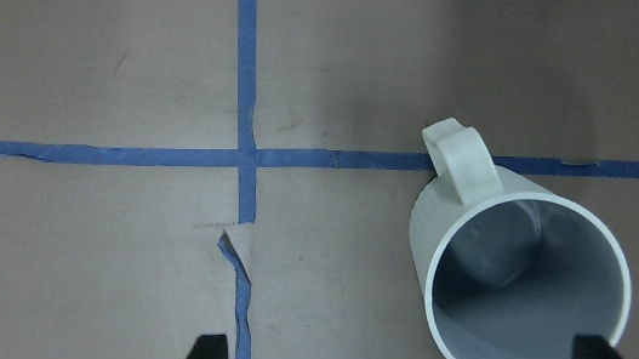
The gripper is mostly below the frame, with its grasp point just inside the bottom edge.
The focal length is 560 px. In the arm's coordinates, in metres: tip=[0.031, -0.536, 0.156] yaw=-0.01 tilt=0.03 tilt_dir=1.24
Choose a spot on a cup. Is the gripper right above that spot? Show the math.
Cup: pixel (523, 272)
Spot straight below the gripper: (373, 223)
Gap right in the picture ≈ 0.083 m
Gap up in the picture ≈ -0.028 m
Picture right, in the arm's axes = (cos(yaw), sin(yaw)) = (cos(-0.01), sin(-0.01)) = (1.000, -0.010)
Picture up, in the arm's axes = (-sin(yaw), cos(yaw)) = (0.010, 1.000)
Move = gap right × picture right + gap up × picture up = 0.083 × (1.000, -0.010) + (-0.028) × (0.010, 1.000) = (0.083, -0.029) m
Goal = tip + move = (0.031, -0.536) + (0.083, -0.029) = (0.114, -0.565) m
Length of the move = √(0.083² + (-0.029)²) = 0.088 m
Lined up (within 0.02 m)? 0.088 ≥ 0.02, so no
